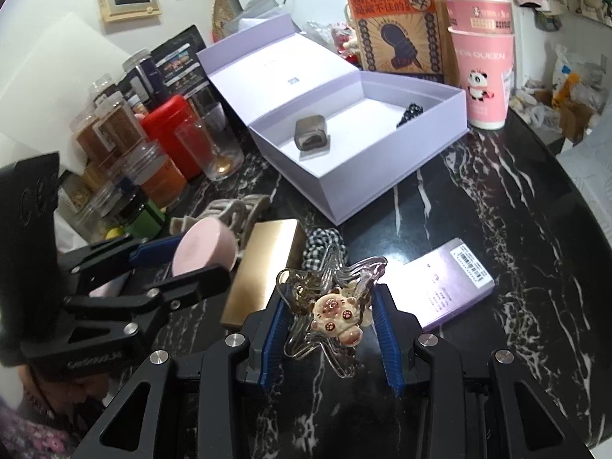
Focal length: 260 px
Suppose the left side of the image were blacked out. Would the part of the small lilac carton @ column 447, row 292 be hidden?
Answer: no
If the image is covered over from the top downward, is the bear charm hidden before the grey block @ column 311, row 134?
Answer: no
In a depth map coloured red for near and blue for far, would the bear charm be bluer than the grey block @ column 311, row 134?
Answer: no
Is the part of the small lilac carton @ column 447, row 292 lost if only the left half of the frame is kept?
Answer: yes
